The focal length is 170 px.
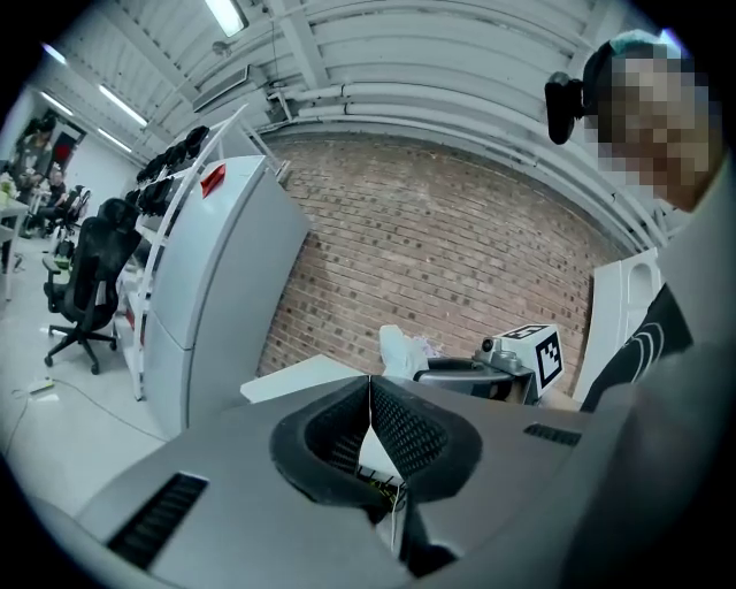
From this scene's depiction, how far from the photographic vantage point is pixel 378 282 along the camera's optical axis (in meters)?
1.067

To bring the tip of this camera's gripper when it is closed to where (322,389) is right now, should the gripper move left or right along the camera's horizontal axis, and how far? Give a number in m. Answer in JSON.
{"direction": "left", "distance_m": 0.035}

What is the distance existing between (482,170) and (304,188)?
4.841 feet

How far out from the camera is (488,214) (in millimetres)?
1032

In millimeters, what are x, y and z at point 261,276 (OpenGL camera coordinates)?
(-587, 80, -849)

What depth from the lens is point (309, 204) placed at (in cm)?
123.9

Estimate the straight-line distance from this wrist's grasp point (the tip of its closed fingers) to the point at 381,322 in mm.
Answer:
927

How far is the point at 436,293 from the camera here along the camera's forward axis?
1.007m

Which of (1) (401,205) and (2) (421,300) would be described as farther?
(1) (401,205)

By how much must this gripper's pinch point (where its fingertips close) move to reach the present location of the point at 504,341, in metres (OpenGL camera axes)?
(0.170, -0.013, -0.083)

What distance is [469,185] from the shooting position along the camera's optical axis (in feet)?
3.555

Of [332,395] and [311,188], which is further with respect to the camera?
[311,188]

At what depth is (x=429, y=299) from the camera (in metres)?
1.008

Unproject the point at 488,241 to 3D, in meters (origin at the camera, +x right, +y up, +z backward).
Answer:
(0.787, 0.337, -1.007)

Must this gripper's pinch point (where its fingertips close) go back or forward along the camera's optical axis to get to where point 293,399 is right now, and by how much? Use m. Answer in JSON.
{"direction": "back", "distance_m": 0.038}

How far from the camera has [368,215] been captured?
115.0cm

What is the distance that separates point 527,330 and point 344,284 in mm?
987

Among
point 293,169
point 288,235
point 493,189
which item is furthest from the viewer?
point 293,169

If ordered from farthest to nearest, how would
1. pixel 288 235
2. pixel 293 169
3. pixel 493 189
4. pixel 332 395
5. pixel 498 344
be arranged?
pixel 293 169 > pixel 493 189 > pixel 288 235 > pixel 498 344 > pixel 332 395

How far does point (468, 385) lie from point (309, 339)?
1069mm

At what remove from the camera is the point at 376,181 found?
1.190 meters

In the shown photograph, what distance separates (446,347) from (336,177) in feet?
4.868

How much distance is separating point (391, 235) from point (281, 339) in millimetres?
1033

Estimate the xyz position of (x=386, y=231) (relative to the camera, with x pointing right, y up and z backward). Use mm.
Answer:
(111, 396, -1112)

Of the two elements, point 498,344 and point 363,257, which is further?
point 363,257

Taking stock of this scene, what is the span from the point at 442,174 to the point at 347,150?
2.791 feet

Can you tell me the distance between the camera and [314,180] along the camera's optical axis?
1.280 m
